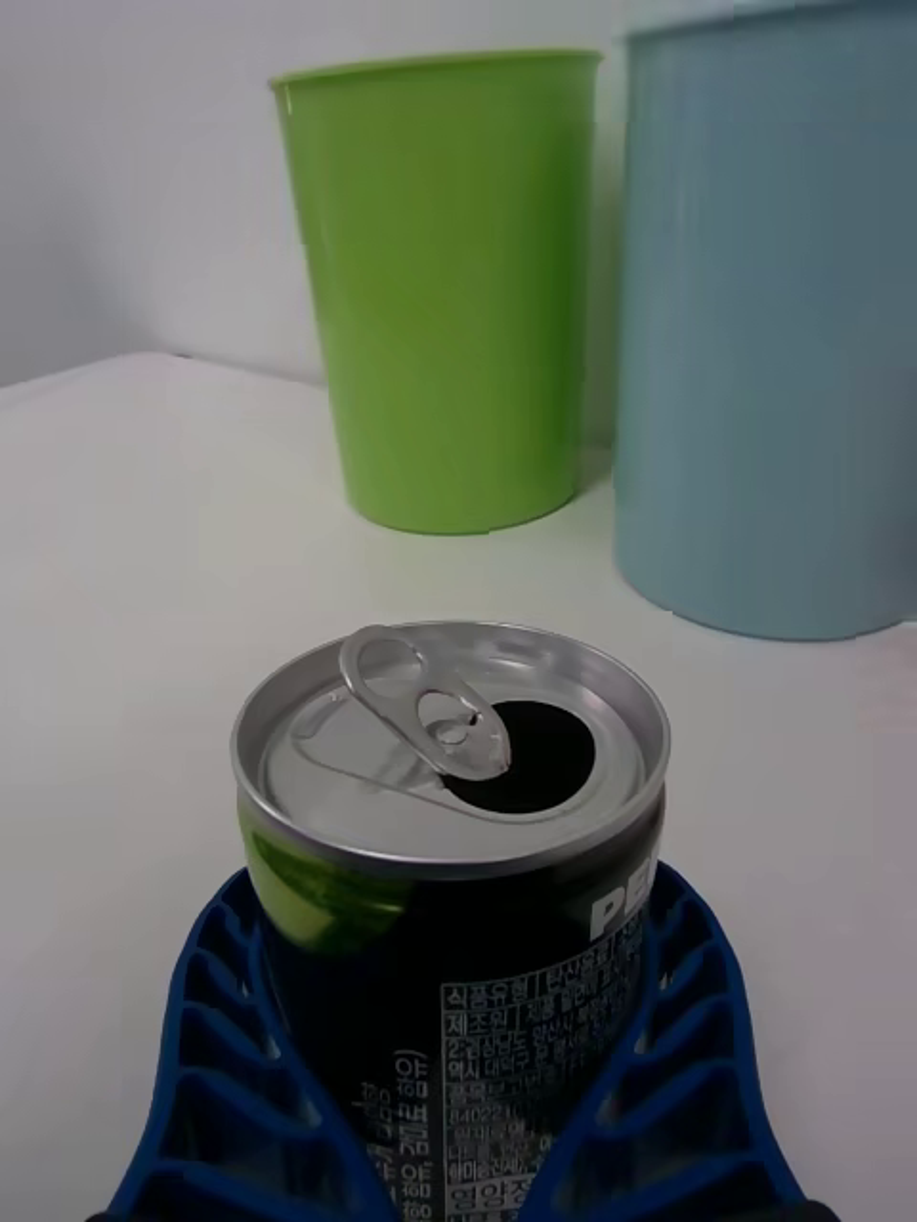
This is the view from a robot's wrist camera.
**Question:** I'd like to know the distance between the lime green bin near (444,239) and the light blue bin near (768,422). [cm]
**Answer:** 17.1 centimetres

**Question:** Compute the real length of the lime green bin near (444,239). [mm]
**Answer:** 221 millimetres

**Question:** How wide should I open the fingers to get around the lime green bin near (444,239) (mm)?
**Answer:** 142 millimetres

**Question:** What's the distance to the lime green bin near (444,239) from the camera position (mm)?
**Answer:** 344 millimetres

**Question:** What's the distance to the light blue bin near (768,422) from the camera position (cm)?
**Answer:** 28.1 centimetres

